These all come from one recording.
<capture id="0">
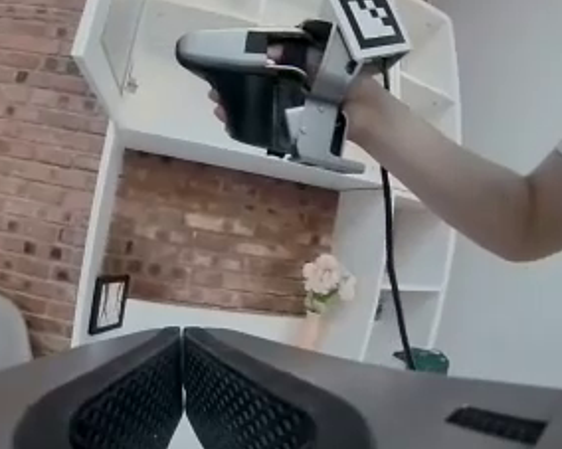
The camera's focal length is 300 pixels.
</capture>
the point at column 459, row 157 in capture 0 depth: 27.9 centimetres
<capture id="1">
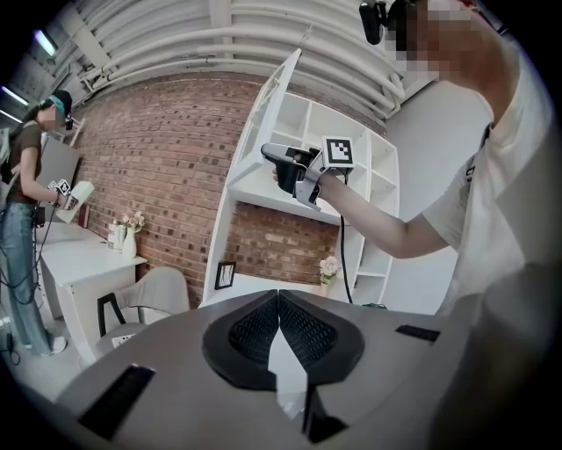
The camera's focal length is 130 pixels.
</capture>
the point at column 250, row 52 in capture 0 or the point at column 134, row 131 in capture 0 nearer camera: The point at column 250, row 52 in capture 0
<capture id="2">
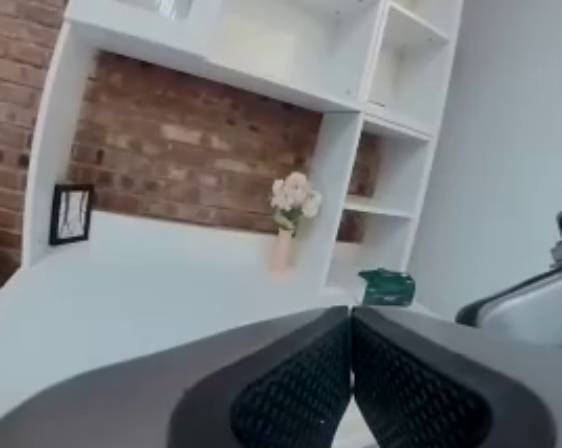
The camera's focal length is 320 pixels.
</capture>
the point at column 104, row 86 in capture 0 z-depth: 32.6 centimetres
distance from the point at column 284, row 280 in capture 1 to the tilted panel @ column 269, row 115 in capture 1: 88.1 centimetres
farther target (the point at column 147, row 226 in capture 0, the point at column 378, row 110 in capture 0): The point at column 147, row 226 in capture 0
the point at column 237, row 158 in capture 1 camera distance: 50.1 centimetres
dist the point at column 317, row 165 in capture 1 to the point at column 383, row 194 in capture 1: 87.9 centimetres
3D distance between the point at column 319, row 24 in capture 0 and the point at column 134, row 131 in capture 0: 45.9 centimetres
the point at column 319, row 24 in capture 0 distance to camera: 20.8 centimetres
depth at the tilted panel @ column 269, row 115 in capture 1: 27.5 centimetres
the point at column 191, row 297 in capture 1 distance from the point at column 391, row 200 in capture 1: 150.2 centimetres
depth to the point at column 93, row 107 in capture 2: 83.1 centimetres
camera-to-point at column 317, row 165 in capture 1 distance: 23.2 centimetres
